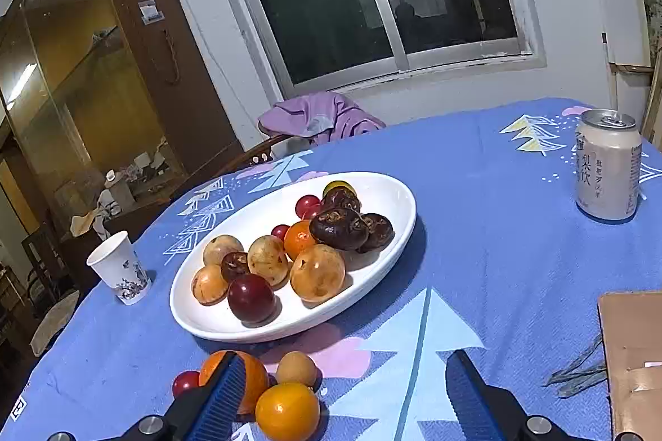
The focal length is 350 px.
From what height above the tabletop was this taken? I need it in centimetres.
18.5 cm.
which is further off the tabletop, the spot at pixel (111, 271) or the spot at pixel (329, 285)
The spot at pixel (111, 271).
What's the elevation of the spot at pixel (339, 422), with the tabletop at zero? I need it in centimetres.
0.0 cm.
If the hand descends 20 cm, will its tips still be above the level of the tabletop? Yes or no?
No.
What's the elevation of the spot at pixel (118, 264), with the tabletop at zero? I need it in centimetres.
5.6 cm.
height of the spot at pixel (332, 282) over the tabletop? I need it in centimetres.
2.8 cm.
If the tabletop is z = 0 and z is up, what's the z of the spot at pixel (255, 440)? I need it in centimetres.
0.0 cm.
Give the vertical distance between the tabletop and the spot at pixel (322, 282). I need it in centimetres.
3.2 cm.
